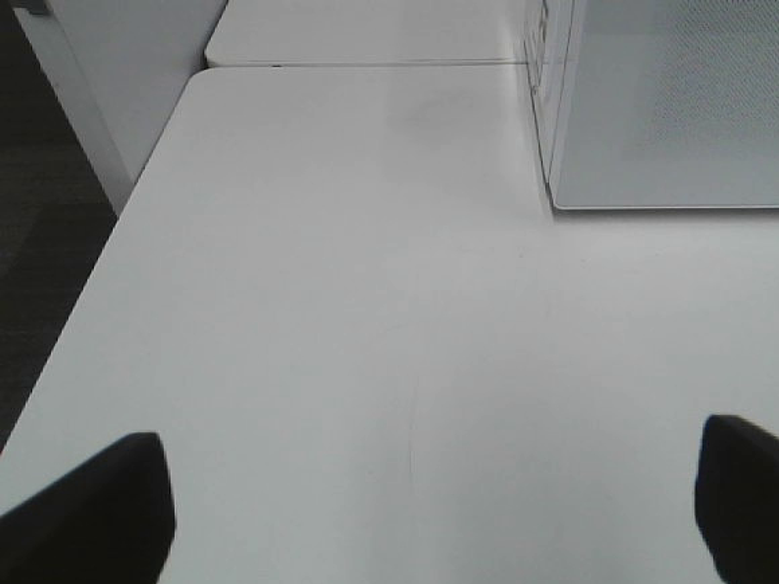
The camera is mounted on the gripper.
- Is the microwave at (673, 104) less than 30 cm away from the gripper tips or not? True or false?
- False
